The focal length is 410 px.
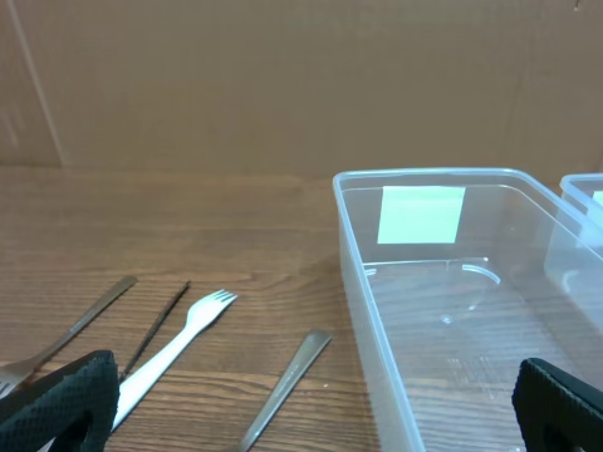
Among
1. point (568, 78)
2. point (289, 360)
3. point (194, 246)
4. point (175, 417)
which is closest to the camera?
point (175, 417)

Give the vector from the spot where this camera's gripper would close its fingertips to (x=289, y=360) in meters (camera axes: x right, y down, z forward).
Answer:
(-0.012, 0.069, 0.215)

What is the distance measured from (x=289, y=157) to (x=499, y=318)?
14.77 inches

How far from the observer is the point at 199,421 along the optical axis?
0.268 meters

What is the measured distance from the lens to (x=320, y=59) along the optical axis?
21.26 inches

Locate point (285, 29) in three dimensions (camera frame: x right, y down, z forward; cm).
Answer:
(-2.0, -25.3, 52.6)

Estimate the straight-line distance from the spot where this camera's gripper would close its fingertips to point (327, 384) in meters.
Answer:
0.213

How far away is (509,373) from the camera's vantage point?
0.296 metres

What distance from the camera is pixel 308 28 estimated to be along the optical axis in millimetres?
522

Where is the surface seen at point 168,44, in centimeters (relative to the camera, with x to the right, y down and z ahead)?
(-17.6, -24.2, 55.0)

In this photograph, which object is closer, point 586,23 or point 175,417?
point 175,417

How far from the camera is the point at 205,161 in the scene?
0.630 meters

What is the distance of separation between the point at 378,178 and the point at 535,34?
326 millimetres

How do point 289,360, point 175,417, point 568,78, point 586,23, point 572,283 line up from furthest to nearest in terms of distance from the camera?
point 568,78 > point 586,23 > point 572,283 > point 289,360 > point 175,417

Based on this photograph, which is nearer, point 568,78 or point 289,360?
point 289,360

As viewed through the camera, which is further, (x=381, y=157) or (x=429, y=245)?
(x=381, y=157)

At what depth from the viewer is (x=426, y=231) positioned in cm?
40.2

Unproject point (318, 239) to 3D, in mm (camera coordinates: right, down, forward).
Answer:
(20, 15, 464)

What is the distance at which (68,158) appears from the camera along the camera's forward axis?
65.2cm

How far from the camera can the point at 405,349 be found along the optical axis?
0.318 metres

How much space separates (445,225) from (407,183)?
0.063 m

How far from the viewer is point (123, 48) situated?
559 millimetres

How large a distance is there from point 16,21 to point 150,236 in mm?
363

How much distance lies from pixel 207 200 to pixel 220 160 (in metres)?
0.100

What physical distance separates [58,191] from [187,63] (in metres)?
0.253

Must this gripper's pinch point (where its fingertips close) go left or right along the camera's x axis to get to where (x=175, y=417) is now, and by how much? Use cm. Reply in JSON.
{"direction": "left", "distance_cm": 8.6}

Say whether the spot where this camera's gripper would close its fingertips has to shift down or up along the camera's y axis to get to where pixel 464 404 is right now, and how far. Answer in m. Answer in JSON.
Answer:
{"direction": "down", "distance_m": 0.089}
